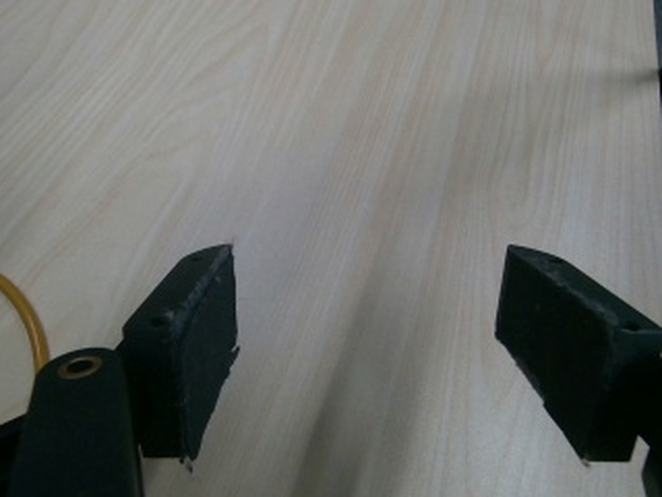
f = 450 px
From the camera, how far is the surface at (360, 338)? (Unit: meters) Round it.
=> About 0.18 meters.
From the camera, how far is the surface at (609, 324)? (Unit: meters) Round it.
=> About 0.07 meters.
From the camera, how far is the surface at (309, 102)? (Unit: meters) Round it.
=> About 0.25 meters.
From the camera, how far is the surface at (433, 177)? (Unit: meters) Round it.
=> About 0.22 meters.
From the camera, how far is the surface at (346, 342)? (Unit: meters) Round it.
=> About 0.18 meters.
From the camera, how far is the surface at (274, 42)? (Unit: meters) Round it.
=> About 0.27 meters.
